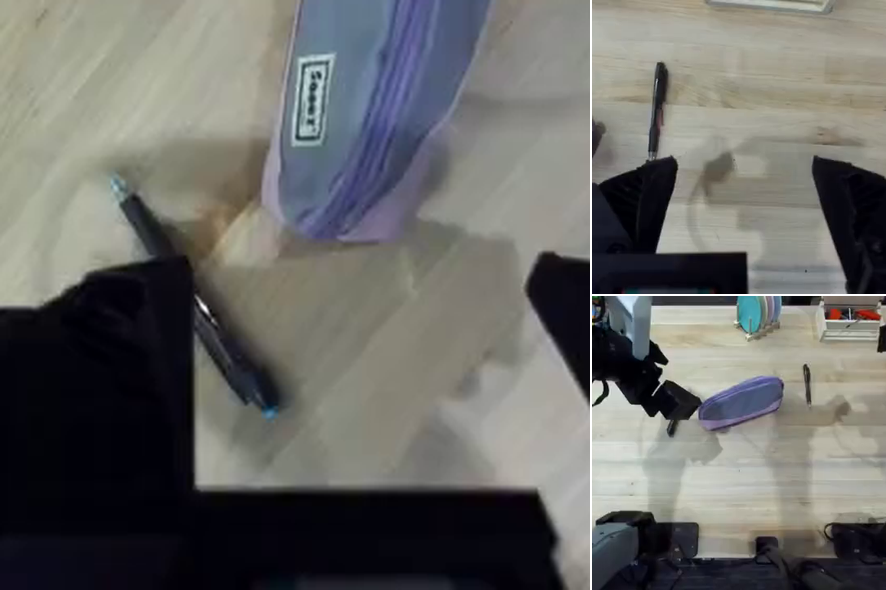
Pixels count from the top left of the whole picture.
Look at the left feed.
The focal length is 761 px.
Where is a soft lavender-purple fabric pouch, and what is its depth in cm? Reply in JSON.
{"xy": [393, 26], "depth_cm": 29.1}
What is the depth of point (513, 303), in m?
0.378
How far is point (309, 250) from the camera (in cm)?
38.7
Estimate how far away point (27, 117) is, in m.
0.401
